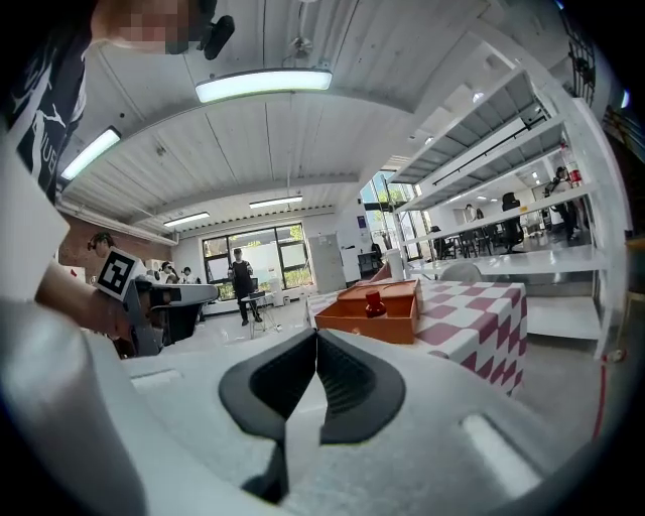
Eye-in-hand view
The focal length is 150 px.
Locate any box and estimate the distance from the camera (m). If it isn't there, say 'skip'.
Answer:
(377, 307), 0.302 metres
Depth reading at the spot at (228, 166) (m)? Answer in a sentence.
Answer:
The picture puts the spot at (228, 166) at a depth of 2.149 metres.
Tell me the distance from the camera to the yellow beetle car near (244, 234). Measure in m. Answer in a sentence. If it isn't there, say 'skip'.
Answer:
skip
